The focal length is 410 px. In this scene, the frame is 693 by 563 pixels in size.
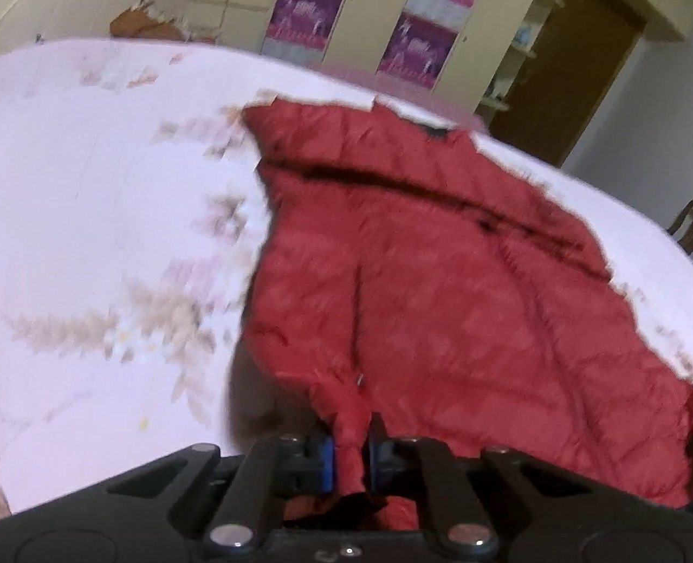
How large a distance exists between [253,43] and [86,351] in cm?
253.4

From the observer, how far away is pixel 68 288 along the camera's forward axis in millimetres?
195

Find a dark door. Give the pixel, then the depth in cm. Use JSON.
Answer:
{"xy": [573, 65], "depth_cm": 254.6}

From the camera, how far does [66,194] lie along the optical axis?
0.826ft

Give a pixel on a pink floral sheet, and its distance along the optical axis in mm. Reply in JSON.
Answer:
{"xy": [64, 217], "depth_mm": 234}

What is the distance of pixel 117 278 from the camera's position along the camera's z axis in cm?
21.4

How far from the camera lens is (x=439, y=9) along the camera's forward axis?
2.026 meters

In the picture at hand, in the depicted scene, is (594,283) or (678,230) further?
(678,230)

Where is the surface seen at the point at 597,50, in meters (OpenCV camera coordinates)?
(1.980, -1.944, 2.418)

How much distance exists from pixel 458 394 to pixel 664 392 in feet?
0.919

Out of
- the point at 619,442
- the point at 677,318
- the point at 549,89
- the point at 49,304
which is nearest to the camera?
the point at 49,304

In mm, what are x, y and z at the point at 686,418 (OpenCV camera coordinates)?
(343, 126, 283)

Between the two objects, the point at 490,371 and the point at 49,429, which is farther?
the point at 490,371

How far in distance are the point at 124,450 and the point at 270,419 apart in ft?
0.235

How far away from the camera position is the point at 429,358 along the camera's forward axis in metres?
0.232

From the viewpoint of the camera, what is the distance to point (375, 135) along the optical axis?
0.445 m

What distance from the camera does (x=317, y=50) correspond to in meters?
2.206

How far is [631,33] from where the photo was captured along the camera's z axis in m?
2.265

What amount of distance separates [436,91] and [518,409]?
258.7 cm
